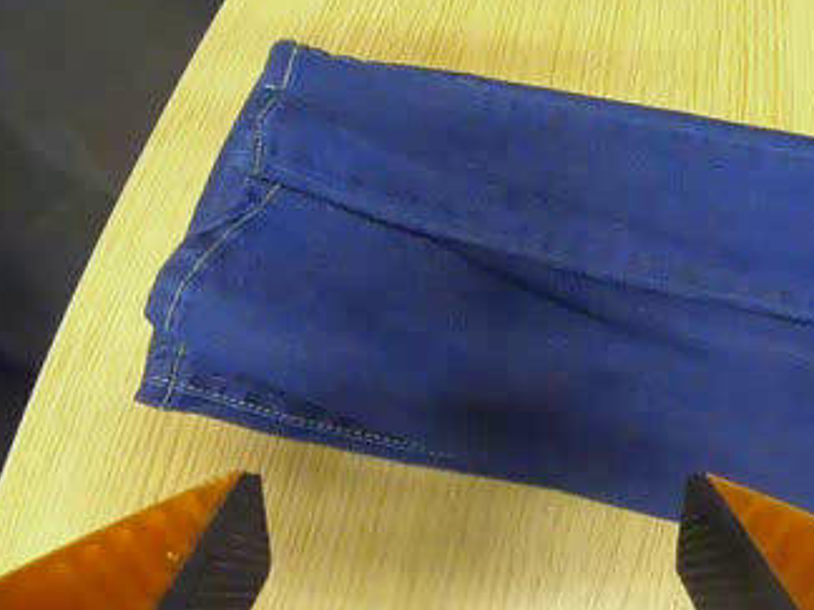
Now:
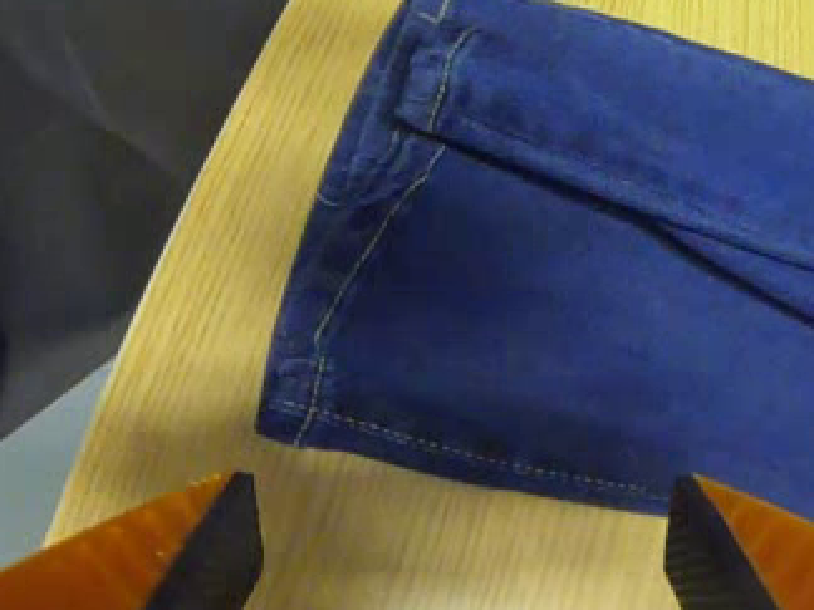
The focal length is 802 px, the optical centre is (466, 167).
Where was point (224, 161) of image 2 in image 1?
[119, 228]
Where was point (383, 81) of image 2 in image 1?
[237, 148]
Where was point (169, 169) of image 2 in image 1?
hidden
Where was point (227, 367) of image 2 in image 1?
[121, 360]
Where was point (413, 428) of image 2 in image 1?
[244, 400]
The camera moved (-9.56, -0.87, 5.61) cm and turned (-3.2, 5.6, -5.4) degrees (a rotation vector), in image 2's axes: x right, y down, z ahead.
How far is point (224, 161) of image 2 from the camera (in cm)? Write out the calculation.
Match in image 1: (119, 228)
Lens distortion: too large to triangulate
Depth ≈ 24.3 cm
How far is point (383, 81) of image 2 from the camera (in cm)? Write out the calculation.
Match in image 1: (237, 148)
Lens distortion: too large to triangulate
Depth ≈ 25.6 cm
